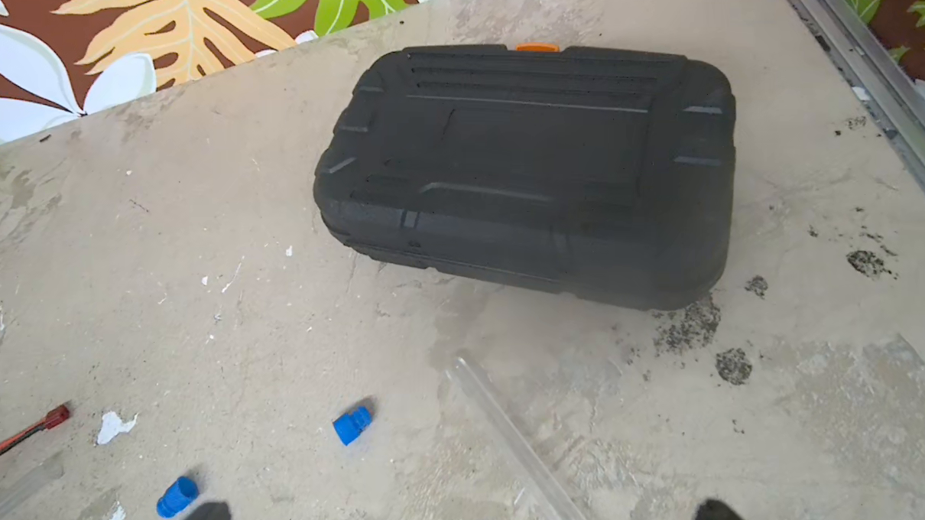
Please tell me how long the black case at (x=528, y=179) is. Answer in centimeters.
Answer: Approximately 24.0cm
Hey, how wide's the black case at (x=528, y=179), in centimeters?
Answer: Approximately 14.2cm
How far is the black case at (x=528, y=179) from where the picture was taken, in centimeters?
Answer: Approximately 28.8cm
